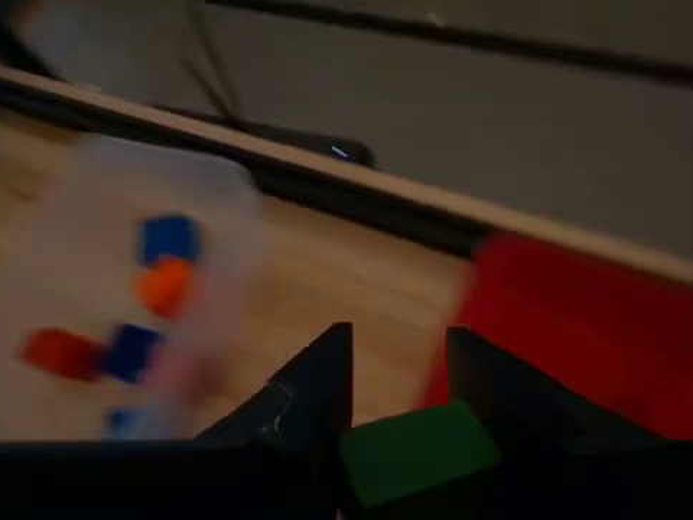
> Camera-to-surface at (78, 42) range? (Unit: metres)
1.83 m
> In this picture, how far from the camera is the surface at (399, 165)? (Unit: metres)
1.30 m
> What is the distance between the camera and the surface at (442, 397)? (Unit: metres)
0.21 m
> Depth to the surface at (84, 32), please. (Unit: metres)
1.84 m
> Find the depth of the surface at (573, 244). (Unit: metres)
0.26 m
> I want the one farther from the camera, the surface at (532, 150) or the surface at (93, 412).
the surface at (532, 150)
